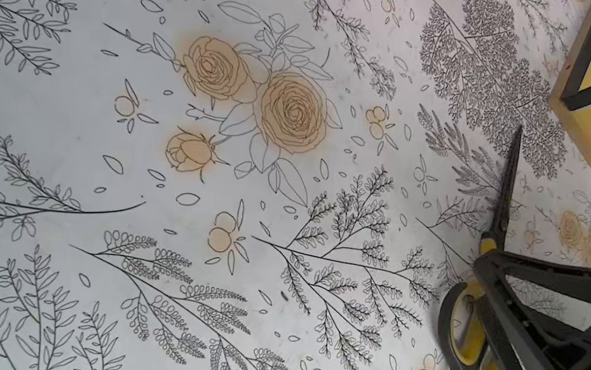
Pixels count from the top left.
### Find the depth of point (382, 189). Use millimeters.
238 millimeters

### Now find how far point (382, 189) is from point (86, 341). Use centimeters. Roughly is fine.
16 centimeters

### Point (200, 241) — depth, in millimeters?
191 millimeters

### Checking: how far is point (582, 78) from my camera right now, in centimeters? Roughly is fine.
32 centimeters

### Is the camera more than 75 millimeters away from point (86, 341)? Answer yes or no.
yes

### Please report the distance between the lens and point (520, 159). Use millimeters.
294 millimeters

